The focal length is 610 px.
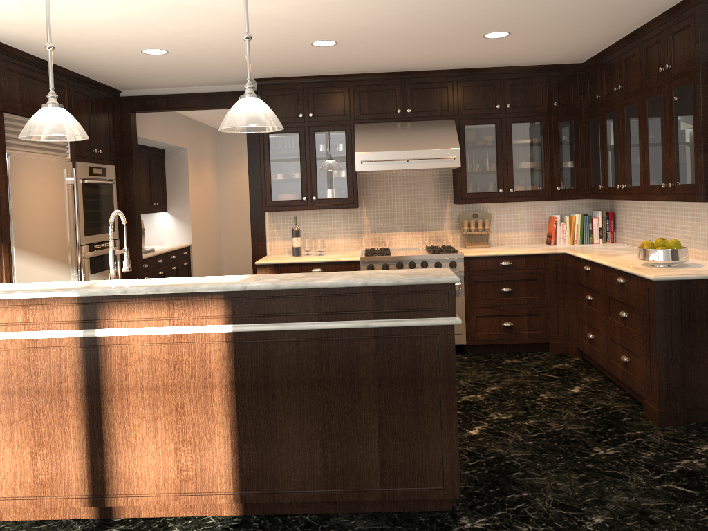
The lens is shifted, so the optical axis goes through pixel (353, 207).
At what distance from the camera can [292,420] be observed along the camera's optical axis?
2752 millimetres

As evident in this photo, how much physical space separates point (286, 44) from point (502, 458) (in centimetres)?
310

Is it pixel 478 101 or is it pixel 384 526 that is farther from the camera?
pixel 478 101

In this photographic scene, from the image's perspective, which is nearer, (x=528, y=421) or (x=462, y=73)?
(x=528, y=421)

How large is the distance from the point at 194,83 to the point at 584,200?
12.9ft

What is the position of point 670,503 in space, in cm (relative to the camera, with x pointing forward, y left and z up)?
(279, -145, -135)

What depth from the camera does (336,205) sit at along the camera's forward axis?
5.73 meters

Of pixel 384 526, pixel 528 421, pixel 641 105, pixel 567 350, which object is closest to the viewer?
pixel 384 526

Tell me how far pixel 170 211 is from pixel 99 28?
4.46m

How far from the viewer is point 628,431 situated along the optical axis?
363 cm

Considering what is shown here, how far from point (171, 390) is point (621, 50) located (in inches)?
162

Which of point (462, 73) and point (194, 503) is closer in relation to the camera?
point (194, 503)

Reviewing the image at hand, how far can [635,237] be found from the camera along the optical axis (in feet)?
17.6

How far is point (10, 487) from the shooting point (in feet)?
9.19

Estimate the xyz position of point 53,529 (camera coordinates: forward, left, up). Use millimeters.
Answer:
(2786, 1371, -1467)

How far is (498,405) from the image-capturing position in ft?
13.6

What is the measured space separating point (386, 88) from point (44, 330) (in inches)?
148

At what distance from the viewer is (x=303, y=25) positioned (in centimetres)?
400

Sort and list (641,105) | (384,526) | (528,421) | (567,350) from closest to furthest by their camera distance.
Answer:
(384,526), (528,421), (641,105), (567,350)

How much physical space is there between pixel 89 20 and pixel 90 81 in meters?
1.89

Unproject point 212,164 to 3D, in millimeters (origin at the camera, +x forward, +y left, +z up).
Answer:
(9294, 2153, 653)

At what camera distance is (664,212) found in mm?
4810

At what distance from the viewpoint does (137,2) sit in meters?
3.41
